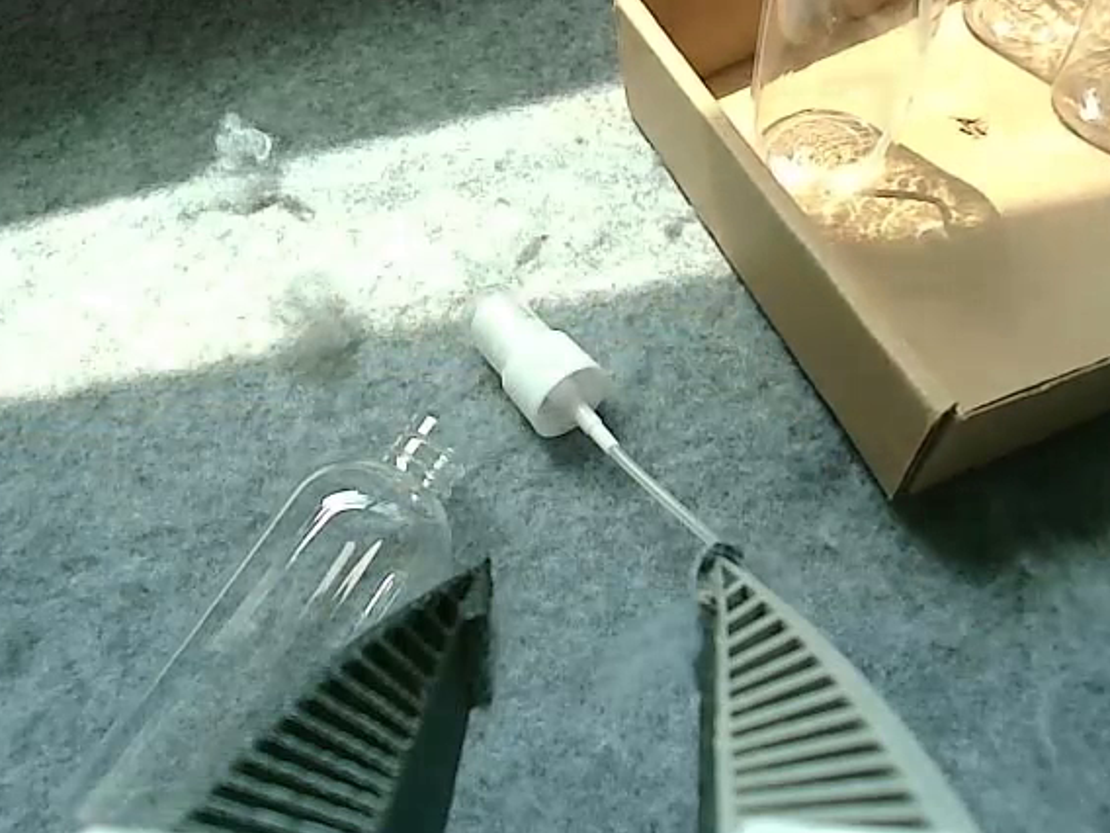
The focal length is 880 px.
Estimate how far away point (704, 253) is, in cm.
24.9
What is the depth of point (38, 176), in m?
0.308
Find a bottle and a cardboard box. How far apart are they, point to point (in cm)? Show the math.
Bottle: pixel (358, 542), depth ≈ 22.7 cm
Cardboard box: pixel (962, 341), depth ≈ 22.5 cm
Gap across the image ≈ 16.2 cm
Depth gap = 22.7 - 22.5 = 0.2 cm
Distance = √(gap across the image² + depth gap²) = √(16.2² + 0.2²) = 16.2 cm
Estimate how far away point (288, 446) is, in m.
0.243
